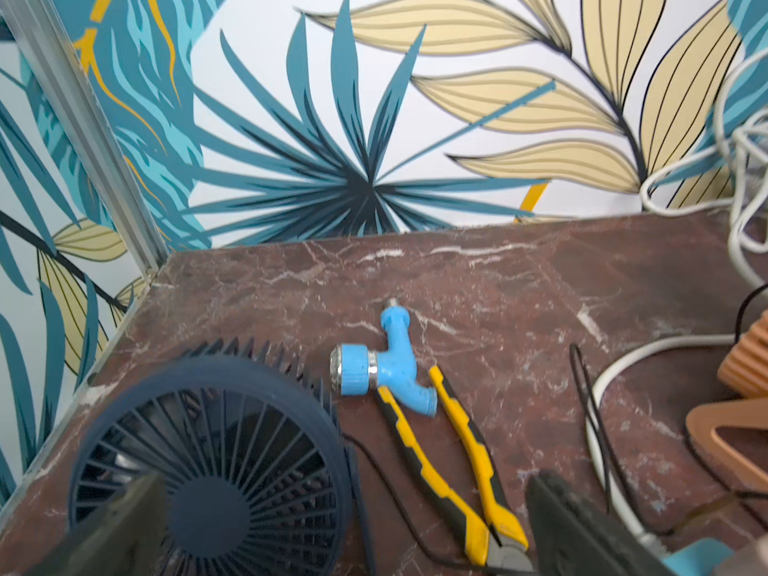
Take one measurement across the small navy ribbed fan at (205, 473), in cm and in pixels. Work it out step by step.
Physical size ≈ 12.2 cm
Endpoints: (74, 473), (347, 473)
Size in the image = 347 − 74 = 273 px
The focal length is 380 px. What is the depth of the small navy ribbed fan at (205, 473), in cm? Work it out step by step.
Distance from the camera = focal length × physical size ÷ size in the image = 380 × 12.2 ÷ 273 = 17.0 cm
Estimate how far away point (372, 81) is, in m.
0.409
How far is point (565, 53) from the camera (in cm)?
39.1
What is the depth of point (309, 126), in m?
0.437
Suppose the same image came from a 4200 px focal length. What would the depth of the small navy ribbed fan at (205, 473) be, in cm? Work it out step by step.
Distance from the camera = focal length × physical size ÷ size in the image = 4200 × 12.2 ÷ 273 = 187.7 cm
